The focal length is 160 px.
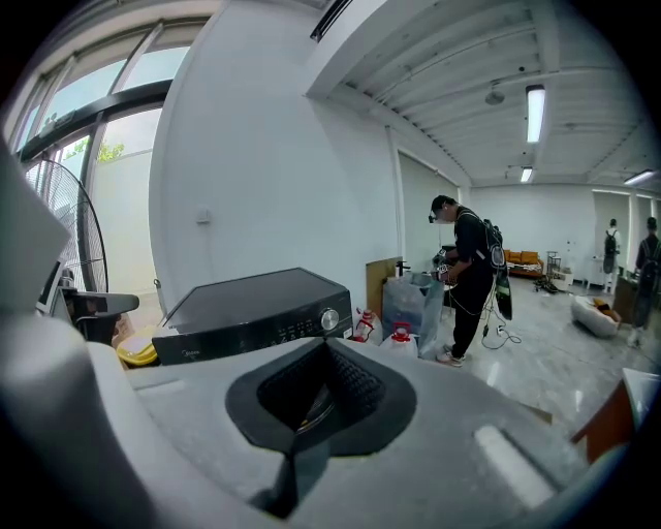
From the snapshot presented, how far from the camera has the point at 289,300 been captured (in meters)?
0.455

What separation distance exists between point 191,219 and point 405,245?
7.482 feet

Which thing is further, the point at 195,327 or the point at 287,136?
the point at 287,136

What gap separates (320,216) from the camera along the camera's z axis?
1.238 metres

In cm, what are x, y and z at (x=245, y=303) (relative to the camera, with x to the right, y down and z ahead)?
(-26.0, 13.5, 44.5)

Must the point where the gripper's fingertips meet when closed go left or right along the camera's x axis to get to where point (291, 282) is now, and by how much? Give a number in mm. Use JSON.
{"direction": "left", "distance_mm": 144}

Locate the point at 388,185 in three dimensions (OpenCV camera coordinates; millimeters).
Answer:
(712, -877, 1644)

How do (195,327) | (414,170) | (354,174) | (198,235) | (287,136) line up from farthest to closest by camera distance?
(414,170), (354,174), (287,136), (198,235), (195,327)

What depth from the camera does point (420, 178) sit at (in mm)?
2254

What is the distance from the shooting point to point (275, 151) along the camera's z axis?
0.984 meters

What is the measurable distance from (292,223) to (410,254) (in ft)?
5.864

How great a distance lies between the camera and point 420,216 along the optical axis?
2.254 metres

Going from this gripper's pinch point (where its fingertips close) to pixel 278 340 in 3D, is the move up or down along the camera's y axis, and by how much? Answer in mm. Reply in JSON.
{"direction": "down", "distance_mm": 160}

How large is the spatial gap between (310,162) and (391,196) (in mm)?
1059

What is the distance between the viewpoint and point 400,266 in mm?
1648

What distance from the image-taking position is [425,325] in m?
1.321

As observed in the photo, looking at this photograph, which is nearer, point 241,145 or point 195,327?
point 195,327

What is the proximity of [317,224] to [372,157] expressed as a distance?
103.3 centimetres

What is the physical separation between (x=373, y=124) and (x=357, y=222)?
4.173ft

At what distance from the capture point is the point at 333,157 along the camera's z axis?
4.049 ft

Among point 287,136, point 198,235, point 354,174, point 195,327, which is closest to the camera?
point 195,327

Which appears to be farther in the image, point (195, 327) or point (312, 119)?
point (312, 119)

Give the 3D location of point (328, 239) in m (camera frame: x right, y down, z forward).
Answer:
(0.008, -0.180, 1.303)

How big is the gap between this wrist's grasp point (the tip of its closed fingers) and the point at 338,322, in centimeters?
40.3

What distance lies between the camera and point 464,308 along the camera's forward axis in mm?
1028

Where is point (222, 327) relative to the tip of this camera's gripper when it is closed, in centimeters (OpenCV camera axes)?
(-24.5, 10.7, 20.6)

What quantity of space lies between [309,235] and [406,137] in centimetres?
211.7
